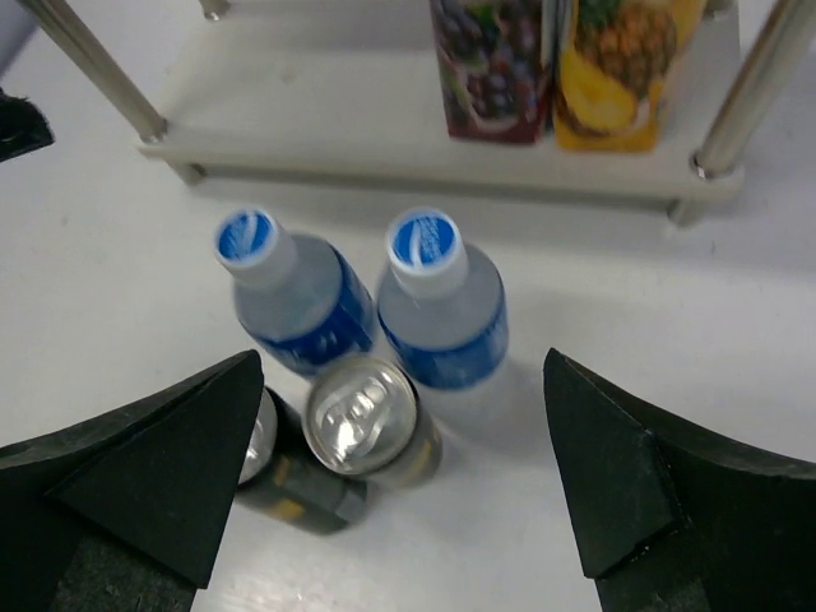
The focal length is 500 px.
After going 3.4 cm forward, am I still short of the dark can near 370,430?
No.

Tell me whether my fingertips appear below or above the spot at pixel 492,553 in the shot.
Above.

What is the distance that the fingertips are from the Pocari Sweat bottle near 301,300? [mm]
96 mm.

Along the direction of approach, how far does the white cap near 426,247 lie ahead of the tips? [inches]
2.5 in.

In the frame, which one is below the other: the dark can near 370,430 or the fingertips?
The dark can near 370,430.

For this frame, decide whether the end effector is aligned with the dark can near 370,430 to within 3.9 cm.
No.

